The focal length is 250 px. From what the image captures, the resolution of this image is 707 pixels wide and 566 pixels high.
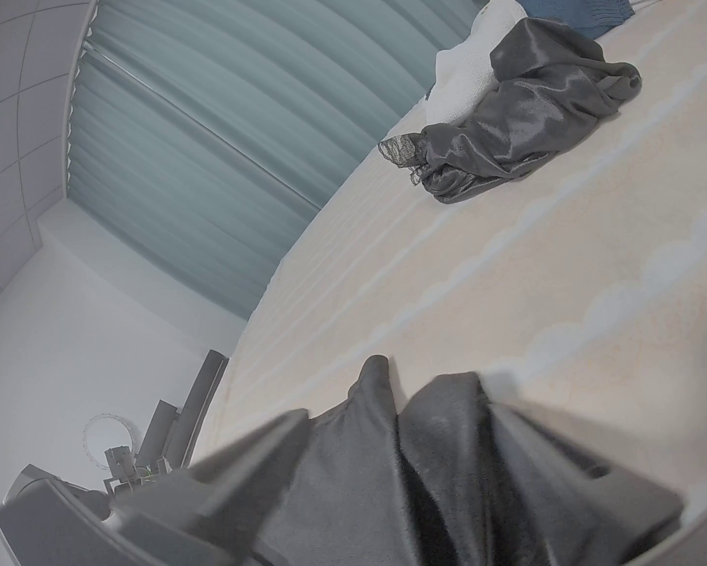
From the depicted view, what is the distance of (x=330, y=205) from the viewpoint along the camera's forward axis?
3.484 feet

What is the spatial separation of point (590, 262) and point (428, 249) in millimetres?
135

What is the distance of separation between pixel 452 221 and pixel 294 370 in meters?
0.265

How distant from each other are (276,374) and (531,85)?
17.90 inches

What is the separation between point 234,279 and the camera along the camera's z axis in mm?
2213

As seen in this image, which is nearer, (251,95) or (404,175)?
(404,175)

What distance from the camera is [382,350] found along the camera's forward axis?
0.186 m

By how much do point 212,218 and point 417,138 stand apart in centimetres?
196.8

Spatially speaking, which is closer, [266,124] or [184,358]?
[266,124]

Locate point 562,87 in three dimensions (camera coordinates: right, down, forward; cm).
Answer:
(12.3, -12.3, 9.8)

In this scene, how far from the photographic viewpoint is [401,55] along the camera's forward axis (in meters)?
0.999

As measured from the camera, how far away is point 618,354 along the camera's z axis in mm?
57

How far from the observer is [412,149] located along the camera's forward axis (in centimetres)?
23.3

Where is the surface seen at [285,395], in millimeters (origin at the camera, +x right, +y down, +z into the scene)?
(-88, 141, 305)

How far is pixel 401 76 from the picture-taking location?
1.072 m

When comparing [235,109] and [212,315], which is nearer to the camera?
[235,109]

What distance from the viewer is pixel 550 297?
9.4 cm

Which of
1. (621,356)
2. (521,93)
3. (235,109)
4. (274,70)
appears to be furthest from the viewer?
(235,109)

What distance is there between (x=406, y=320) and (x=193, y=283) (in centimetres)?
267.8

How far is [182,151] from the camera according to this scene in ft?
4.807

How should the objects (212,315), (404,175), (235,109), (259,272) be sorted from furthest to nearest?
1. (212,315)
2. (259,272)
3. (235,109)
4. (404,175)

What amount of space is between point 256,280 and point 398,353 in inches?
86.79

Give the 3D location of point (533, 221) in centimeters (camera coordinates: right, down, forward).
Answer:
(10.5, -3.7, 12.4)
